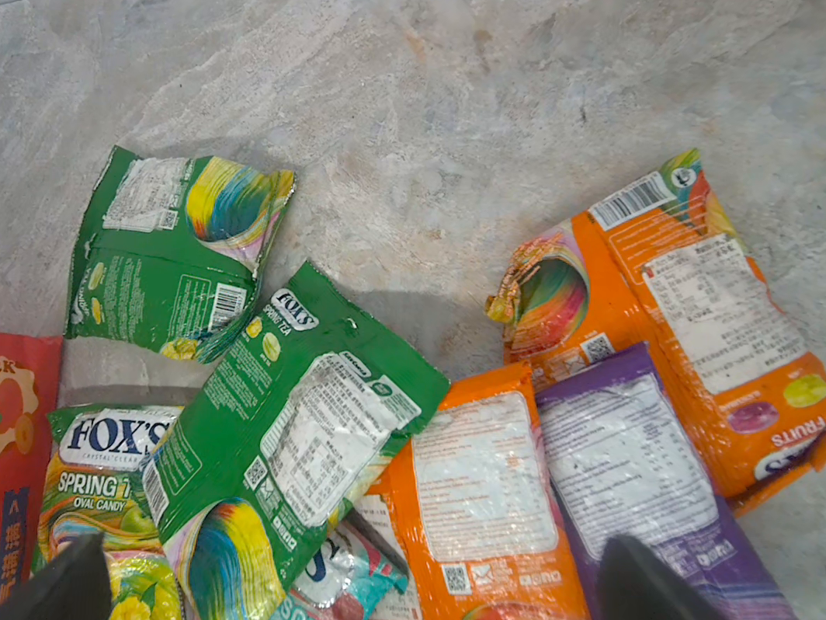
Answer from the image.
Looking at a see-through print of this image from behind, is the purple packet at (630, 482) to the left or right of the green packet at (180, 219)?
[A] left
[B] right
[A] left
Moving at the same steady speed straight from the camera, which could the gripper reach first, the purple packet at (630, 482) or the green packet at (180, 219)?
[A] the green packet
[B] the purple packet
[B] the purple packet
Listing the green packet at (180, 219) and the orange packet at (656, 242) by position from left to right, someone accidentally reversed the order. Which ended up last, the orange packet at (656, 242) or the green packet at (180, 219)?
[A] the orange packet
[B] the green packet
[B] the green packet
Someone directly in front of the camera, looking back at it, wants to face the purple packet at (630, 482). Should they turn left or right?
[A] right
[B] left
[B] left
A laser rangefinder at the camera fires one pulse that strikes both the green packet at (180, 219) and the purple packet at (630, 482). Does the reflection off the green packet at (180, 219) come back later?
[A] no
[B] yes
[B] yes
In pixel coordinates with the origin at the top-left and y increasing downward, which has the smaller y value: the orange packet at (656, 242) or the purple packet at (630, 482)?
[A] the purple packet
[B] the orange packet
[B] the orange packet
